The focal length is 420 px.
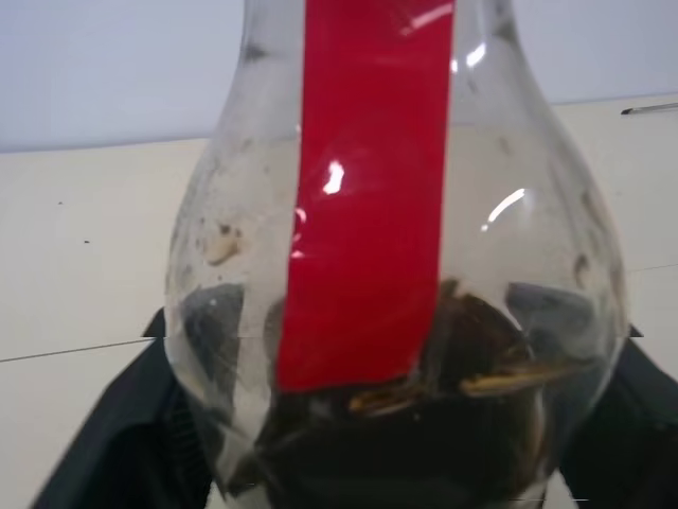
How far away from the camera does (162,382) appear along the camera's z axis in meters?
0.06

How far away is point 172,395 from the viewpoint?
0.06 m

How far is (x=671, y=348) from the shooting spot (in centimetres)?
15.8
